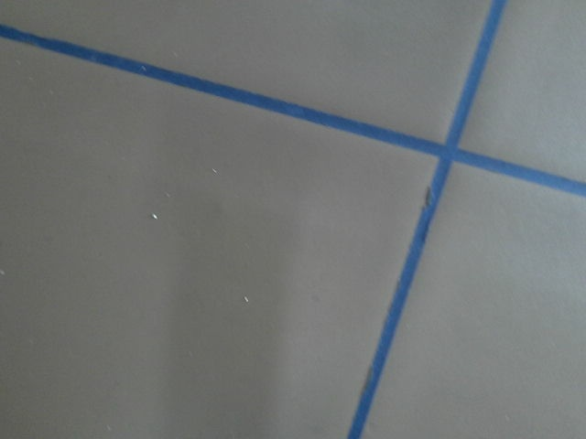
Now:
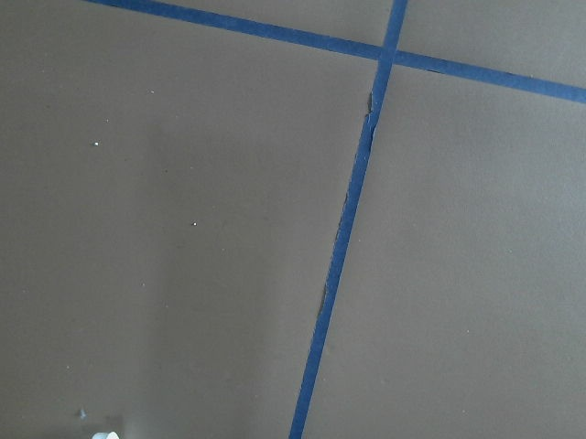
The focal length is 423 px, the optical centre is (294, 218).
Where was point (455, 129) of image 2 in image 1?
[509, 228]
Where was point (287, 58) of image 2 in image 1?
[351, 147]
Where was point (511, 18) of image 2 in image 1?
[571, 127]
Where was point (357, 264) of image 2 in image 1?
[403, 349]
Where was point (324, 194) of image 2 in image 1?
[376, 279]
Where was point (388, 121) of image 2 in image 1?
[444, 214]
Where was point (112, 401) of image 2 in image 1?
out of view
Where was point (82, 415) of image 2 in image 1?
out of view
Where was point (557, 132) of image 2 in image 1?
out of view
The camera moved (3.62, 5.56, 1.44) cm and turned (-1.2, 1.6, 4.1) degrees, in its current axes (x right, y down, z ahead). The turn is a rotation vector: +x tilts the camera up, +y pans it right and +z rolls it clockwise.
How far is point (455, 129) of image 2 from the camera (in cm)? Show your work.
In image 1: (509, 228)
Lens distortion: small
Corrected for the turn = (509, 228) rotated by (1.2, -1.6, -4.1) degrees = (494, 204)
Disparity in y = 204 - 129 = 75 px
Pixels from centre = 204 - 218 = -14 px
Depth = (focal length * move down - pixels from centre * move ahead) / disparity = (423 * 5.56 - (-14) * 1.44) / 75 = (2351.88 - (-20.16)) / 75 = 2372.04 / 75 = 31.6 cm
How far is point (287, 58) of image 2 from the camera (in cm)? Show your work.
In image 1: (351, 147)
Lens distortion: small
Corrected for the turn = (351, 147) rotated by (1.2, -1.6, -4.1) degrees = (334, 135)
Disparity in y = 135 - 58 = 77 px
Pixels from centre = 135 - 218 = -83 px
Depth = (focal length * move down - pixels from centre * move ahead) / disparity = (423 * 5.56 - (-83) * 1.44) / 77 = (2351.88 - (-119.52)) / 77 = 2471.4 / 77 = 32.1 cm
